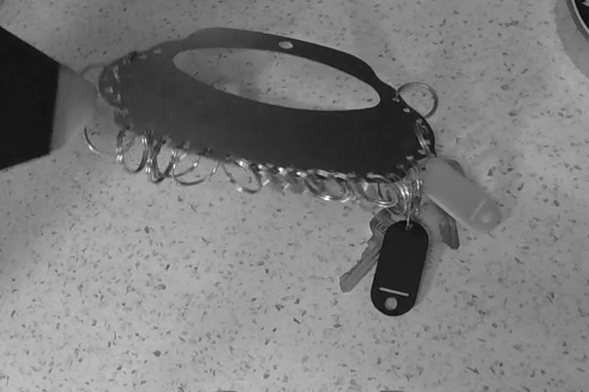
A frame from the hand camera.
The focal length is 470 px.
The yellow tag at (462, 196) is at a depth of 226 millimetres.
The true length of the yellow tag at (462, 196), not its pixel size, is 44 millimetres.
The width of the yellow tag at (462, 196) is 20 millimetres.
